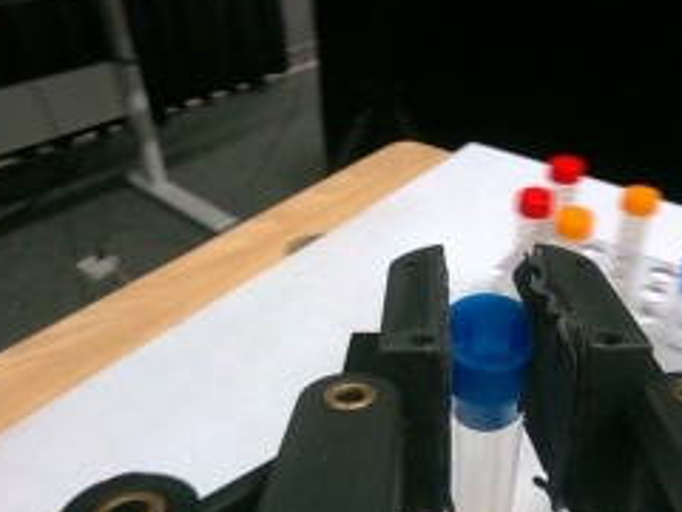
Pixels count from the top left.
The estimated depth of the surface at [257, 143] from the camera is 222.7 centimeters.
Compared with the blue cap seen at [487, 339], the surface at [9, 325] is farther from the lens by 139.5 centimeters.
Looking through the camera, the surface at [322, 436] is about 6.2 centimeters away.
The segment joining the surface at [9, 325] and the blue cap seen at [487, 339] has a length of 159.0 centimeters.
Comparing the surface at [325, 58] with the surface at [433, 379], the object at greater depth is the surface at [325, 58].
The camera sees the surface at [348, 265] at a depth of 51.5 centimeters.
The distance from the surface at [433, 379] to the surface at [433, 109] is 134.7 centimeters.
